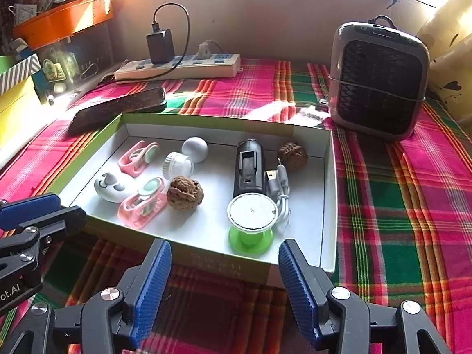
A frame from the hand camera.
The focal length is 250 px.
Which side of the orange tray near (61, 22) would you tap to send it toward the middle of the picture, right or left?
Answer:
left
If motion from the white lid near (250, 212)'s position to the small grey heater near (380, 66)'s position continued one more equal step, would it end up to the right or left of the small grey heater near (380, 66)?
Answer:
right
